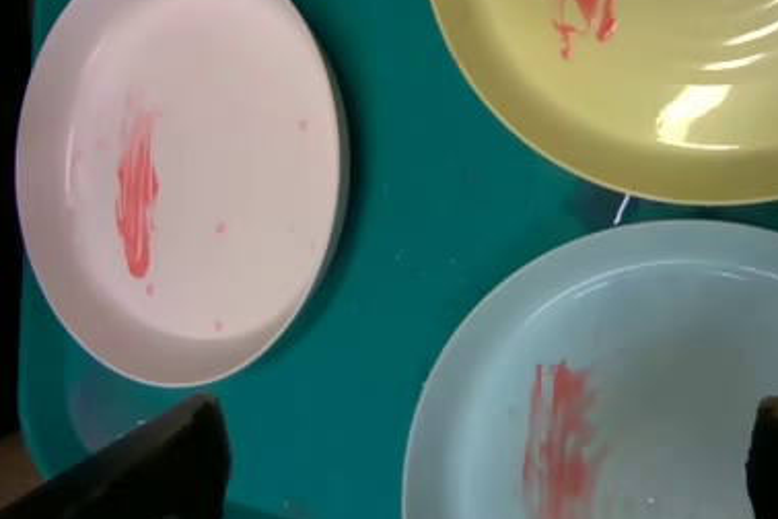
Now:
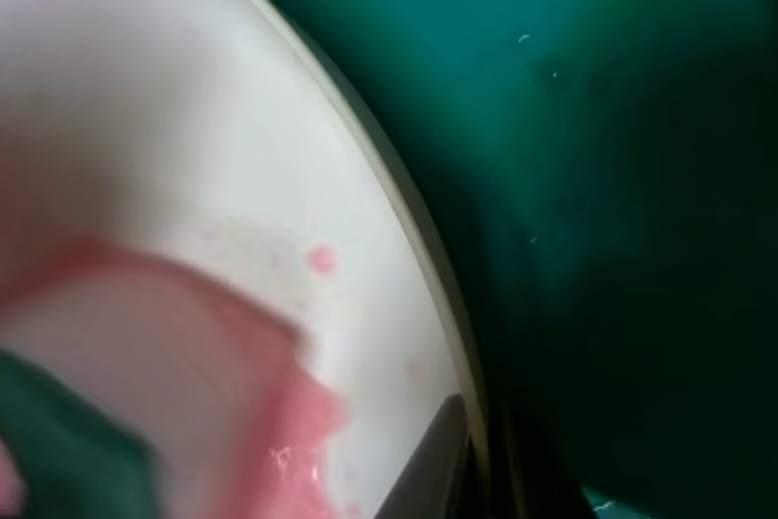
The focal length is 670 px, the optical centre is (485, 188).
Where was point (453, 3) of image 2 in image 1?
[368, 59]
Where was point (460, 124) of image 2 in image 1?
[368, 102]
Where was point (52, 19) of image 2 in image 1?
[211, 62]
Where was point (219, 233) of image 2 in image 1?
[274, 148]
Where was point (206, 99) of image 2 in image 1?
[274, 94]
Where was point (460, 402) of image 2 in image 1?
on the gripper
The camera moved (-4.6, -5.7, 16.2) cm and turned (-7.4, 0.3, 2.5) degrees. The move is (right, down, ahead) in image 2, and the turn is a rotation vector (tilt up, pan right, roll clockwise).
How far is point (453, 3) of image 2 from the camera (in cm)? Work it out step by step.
Match in image 1: (368, 59)
Lens distortion: small
Corrected for the turn = (368, 59) rotated by (7.4, -0.3, -2.5) degrees = (353, -28)
Shift in x = 353 − 453 = -100 px
Pixels from centre = 353 − 485 = -132 px
Depth = (focal length × move right − pixels from centre × move ahead) / shift = (670 × (-4.6) − (-132) × 16.2) / (-100) = (-3082 − (-2138.4)) / (-100) = -943.6 / (-100) = 9.4 cm
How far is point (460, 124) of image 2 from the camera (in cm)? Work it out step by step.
Match in image 1: (368, 102)
Lens distortion: small
Corrected for the turn = (368, 102) rotated by (7.4, -0.3, -2.5) degrees = (356, 17)
Shift in y = 17 − 124 = -107 px
Pixels from centre = 17 − 188 = -171 px
Depth = (focal length × move down − pixels from centre × move ahead) / shift = (670 × (-5.7) − (-171) × 16.2) / (-107) = (-3819 − (-2770.2)) / (-107) = -1048.8 / (-107) = 9.8 cm
